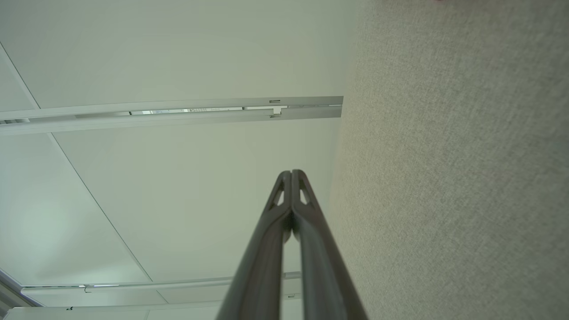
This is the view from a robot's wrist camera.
[request] Which is nearest the camera out of point <451, 197> and point <54, 158>?
[reply] point <451, 197>
[request] If I'm looking through this camera, how far away is point <65, 247>? A rough figure will do.
[reply] 100 centimeters
[request] How far is point <517, 227> from me, looking through this camera? A rough figure will do.
[reply] 11 centimeters
[request] whats closer to the camera point <123, 224> or point <411, 35>
[reply] point <411, 35>
[request] What's the camera's distance to point <184, 165>? A rough figure will do.
[reply] 76 centimeters
